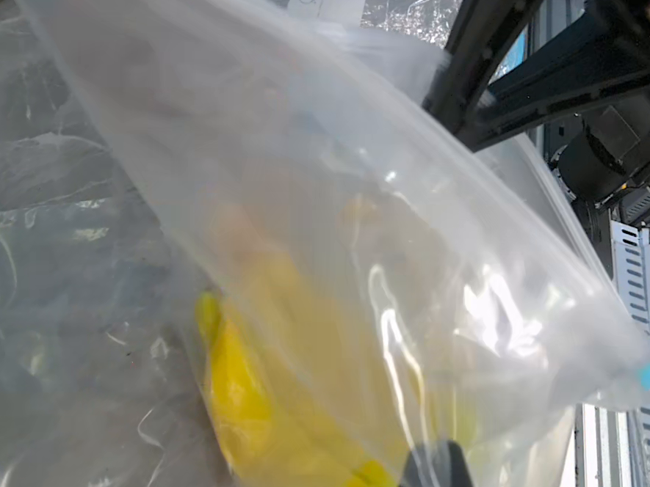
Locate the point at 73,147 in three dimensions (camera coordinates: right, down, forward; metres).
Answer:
(-0.173, -0.067, 0.401)

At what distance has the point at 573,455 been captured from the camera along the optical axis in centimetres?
35.8

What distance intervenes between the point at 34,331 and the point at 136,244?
0.071 m

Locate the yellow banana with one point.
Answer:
(244, 392)

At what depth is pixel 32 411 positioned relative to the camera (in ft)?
1.090

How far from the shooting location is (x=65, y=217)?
0.379 meters

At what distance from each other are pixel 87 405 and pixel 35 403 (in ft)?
0.083

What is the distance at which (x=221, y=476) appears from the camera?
1.079 feet

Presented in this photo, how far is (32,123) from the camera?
40.3 cm

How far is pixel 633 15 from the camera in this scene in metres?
0.114

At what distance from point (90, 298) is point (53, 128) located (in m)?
0.127

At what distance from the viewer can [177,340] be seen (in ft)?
1.169

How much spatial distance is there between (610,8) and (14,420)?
0.354 metres

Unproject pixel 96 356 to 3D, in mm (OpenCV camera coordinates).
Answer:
(-131, 61, 347)

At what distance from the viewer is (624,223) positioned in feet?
1.479
